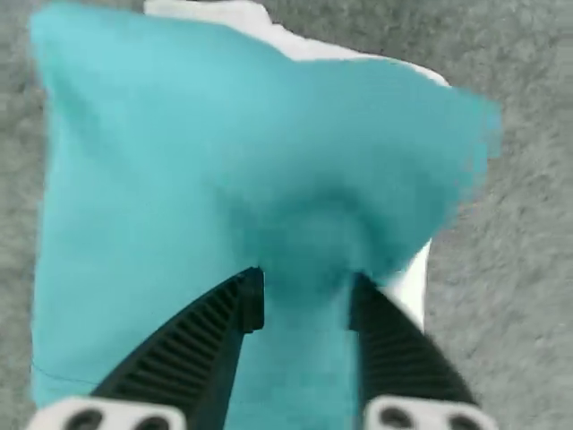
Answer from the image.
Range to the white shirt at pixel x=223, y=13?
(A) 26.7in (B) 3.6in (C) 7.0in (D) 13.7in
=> (C)
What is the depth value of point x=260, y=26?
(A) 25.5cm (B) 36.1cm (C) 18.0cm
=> (C)
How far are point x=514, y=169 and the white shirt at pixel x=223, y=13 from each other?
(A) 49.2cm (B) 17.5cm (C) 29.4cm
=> (B)
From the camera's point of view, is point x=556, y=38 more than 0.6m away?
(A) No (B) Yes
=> (A)
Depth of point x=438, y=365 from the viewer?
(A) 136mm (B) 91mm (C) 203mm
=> (B)
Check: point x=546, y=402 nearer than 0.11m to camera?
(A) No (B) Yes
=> (A)
